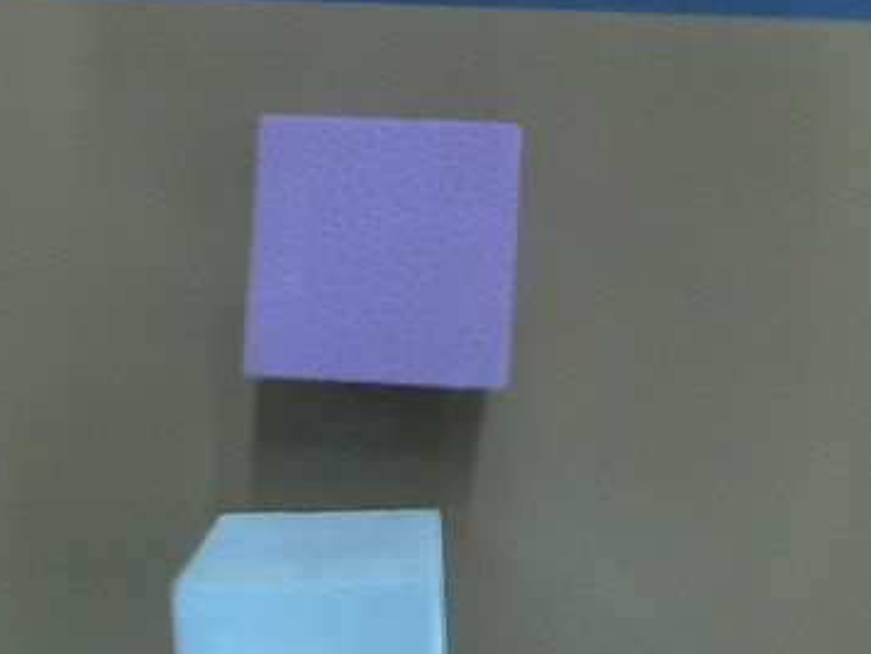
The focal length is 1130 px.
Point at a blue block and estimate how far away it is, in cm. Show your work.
Location: (313, 628)
Opposite edges: (174, 632), (445, 632)
Size in pixels = 445 − 174 = 271 px
Actual size ≈ 6.2 cm
Distance from the camera = focal length × actual size ÷ size in pixels = 1130 × 6.2 ÷ 271 = 25.9 cm
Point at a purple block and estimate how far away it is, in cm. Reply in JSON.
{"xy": [386, 247], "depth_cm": 25.7}
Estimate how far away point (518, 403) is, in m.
0.314
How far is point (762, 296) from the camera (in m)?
0.309
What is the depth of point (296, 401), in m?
0.319
